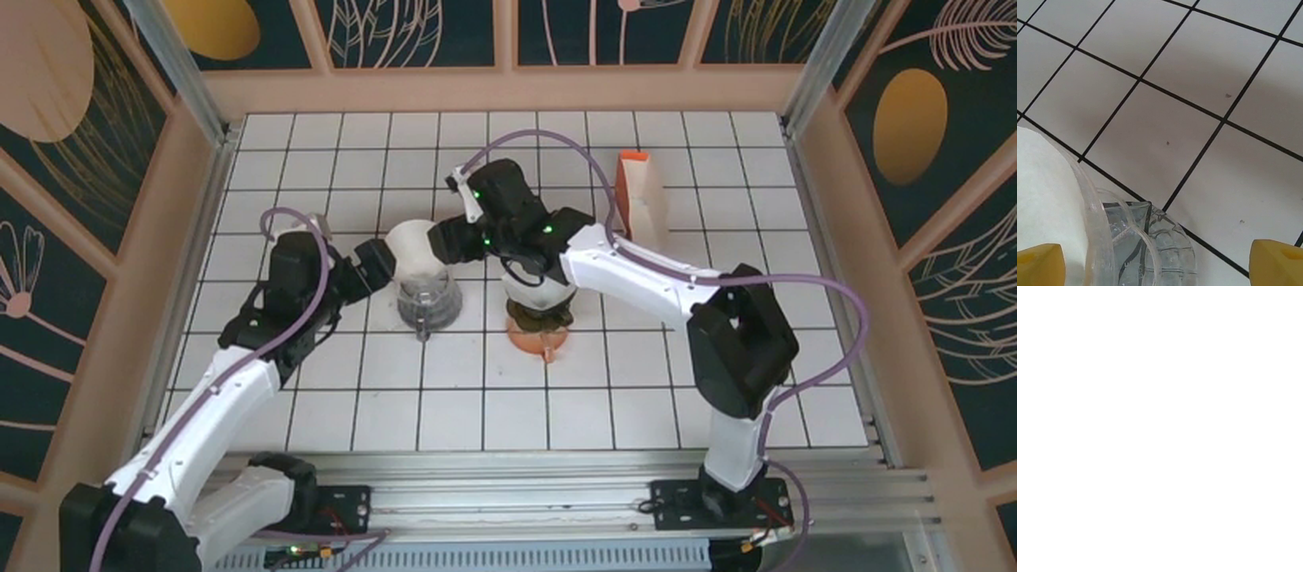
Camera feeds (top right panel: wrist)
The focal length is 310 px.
how far the spot at <1056, 95> from the spot at <1171, 227>
Use mm.
199 millimeters
Quick check: how far is the spot at <1290, 137> from the spot at <1231, 135> (mm)?
49 millimeters
How far does the spot at <1075, 16> sit from the spot at <1077, 36> (mm)?
35 millimeters
I want to know how far the spot at <1171, 227> is from the camera. Use mm.
248 millimeters
What distance is the spot at <1075, 16> from the camera at (mm)?
385 millimeters
What distance separates the spot at <1077, 36> from the camera (mm)?
371 millimeters
